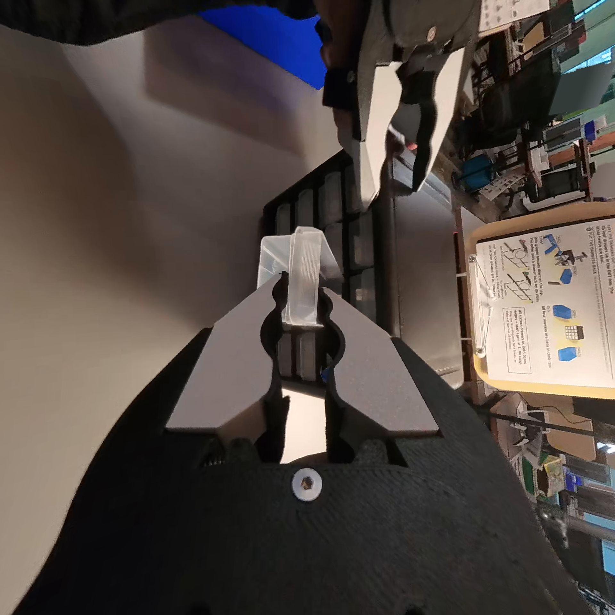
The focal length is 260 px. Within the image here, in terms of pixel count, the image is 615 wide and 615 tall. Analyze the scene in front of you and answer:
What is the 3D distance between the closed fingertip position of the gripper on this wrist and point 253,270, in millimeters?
244

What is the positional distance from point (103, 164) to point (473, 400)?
1967 mm

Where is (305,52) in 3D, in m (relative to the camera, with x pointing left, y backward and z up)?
(0.003, -0.421, 0.416)

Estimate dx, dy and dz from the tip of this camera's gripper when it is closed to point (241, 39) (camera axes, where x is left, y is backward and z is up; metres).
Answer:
(0.099, -0.242, 0.395)

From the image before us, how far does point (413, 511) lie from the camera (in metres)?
0.047

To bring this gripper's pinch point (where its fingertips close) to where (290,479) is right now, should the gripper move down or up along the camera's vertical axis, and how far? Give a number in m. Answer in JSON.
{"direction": "down", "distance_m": 0.049}

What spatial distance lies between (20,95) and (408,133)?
35.9 cm

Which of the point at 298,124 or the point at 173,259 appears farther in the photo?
the point at 298,124

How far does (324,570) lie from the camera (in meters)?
0.041

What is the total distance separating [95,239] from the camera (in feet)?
0.863

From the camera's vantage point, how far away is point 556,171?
455.5cm

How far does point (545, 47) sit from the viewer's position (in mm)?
2971

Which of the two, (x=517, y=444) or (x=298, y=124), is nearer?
(x=298, y=124)

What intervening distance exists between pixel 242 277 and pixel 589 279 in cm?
58.8

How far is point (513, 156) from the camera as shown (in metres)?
3.584

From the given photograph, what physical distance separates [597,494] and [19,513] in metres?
4.253

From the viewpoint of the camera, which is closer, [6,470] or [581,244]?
[6,470]

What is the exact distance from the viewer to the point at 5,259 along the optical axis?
8.75 inches

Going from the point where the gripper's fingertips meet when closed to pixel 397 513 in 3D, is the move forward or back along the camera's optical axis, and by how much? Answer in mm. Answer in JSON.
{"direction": "back", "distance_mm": 106}

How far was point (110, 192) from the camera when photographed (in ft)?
0.904

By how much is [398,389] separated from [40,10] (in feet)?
1.232

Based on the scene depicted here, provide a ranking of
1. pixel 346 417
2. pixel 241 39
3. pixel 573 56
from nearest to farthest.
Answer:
1. pixel 346 417
2. pixel 241 39
3. pixel 573 56

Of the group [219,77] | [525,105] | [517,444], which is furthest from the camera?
[525,105]

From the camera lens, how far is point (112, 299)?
268 millimetres

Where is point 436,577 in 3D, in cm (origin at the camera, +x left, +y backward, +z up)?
(-2.0, -4.0, -4.2)

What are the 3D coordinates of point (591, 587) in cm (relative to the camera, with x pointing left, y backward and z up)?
(-247.1, -224.2, -243.2)

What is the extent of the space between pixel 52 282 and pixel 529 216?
29.19 inches
